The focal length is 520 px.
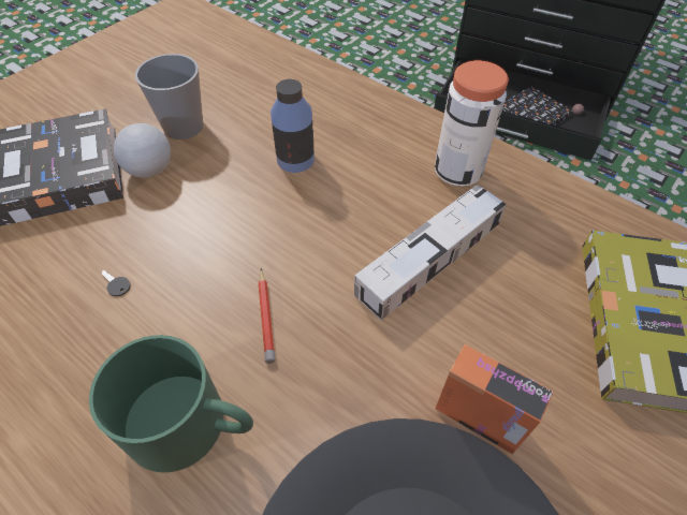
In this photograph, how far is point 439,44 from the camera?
227.7cm

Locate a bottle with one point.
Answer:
[292, 128]

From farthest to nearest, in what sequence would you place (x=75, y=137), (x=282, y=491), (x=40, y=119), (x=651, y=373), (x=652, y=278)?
(x=40, y=119) > (x=75, y=137) > (x=652, y=278) > (x=651, y=373) > (x=282, y=491)

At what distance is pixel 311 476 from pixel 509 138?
171.3 cm

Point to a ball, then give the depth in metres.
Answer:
[142,150], 0.622 metres

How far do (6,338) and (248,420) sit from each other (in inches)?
11.39

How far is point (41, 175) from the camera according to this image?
626 mm

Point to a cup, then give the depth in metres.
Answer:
[174,101], 0.657 metres

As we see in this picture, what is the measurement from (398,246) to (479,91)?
0.599ft

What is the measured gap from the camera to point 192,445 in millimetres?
434

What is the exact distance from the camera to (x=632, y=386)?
473 mm

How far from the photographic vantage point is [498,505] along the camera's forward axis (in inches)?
16.94

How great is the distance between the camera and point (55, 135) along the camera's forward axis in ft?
2.195

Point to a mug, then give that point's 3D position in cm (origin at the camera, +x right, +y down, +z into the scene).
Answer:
(158, 401), at (-17.3, 13.5, 48.9)

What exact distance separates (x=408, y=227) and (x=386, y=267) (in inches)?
3.94

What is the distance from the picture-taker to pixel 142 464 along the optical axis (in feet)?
1.450

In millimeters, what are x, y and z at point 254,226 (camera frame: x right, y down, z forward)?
(-105, -36, 623)

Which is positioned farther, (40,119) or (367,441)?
(40,119)

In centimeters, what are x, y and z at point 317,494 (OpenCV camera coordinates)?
(-2.2, 19.6, 43.4)

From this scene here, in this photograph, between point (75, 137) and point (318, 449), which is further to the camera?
point (75, 137)

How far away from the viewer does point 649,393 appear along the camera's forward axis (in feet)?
1.542
